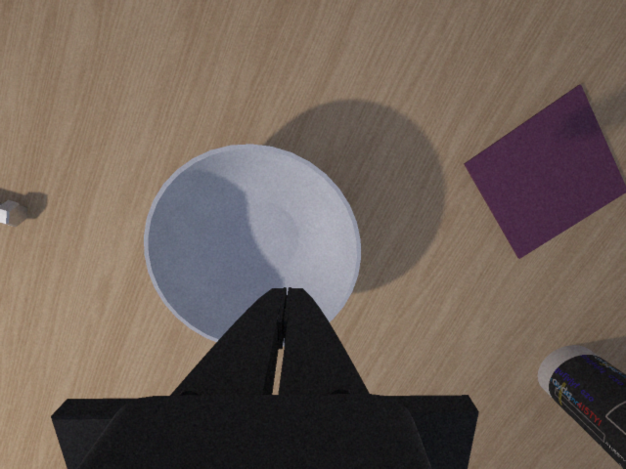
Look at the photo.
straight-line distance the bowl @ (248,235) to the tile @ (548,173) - 26 cm
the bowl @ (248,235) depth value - 27 cm
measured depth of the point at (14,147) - 25 cm
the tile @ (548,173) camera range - 26 cm
